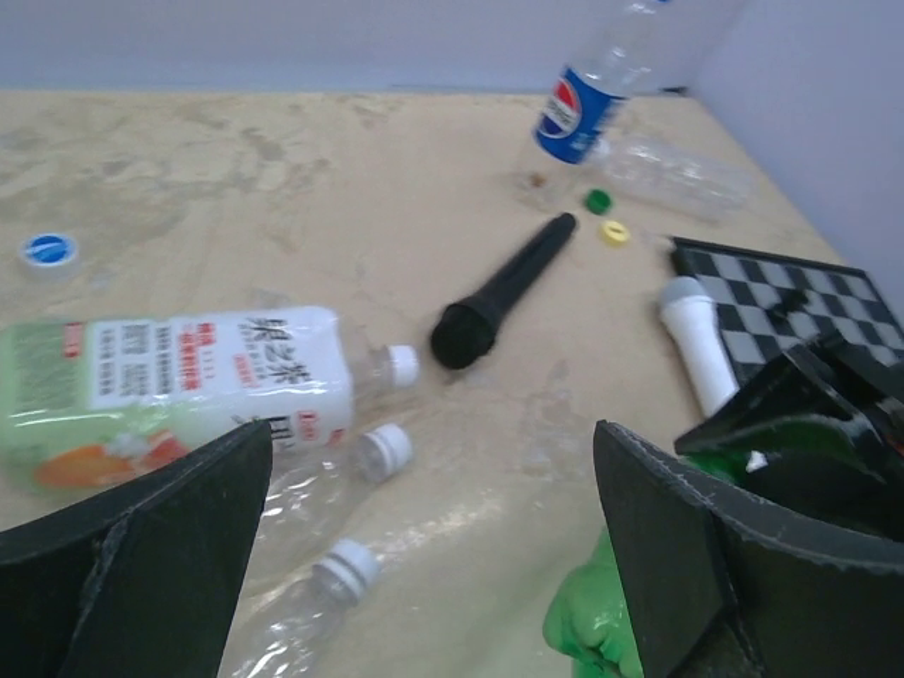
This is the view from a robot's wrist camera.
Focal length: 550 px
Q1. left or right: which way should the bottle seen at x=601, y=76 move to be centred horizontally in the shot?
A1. Left

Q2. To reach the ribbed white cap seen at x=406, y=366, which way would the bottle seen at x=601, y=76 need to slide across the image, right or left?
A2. Left

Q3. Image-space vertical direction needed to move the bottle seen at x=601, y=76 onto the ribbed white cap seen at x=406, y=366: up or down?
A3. Down

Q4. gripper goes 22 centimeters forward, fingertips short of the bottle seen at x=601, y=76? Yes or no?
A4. Yes

